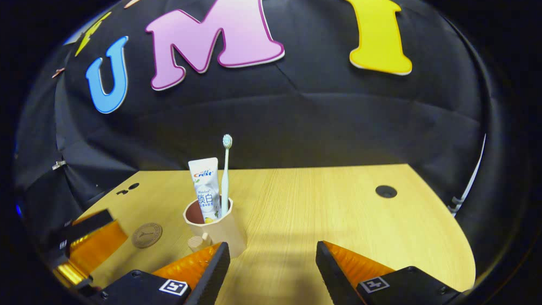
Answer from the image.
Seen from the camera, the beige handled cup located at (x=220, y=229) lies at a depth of 19.2 cm.
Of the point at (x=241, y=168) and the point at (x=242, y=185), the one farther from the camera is the point at (x=241, y=168).
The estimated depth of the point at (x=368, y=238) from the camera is 21.2 cm.
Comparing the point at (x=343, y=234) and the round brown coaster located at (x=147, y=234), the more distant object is the round brown coaster located at (x=147, y=234).
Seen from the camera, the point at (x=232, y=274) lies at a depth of 18.8 cm.
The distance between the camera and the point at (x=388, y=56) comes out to 27.7 cm.
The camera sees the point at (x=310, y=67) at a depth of 33.6 cm.
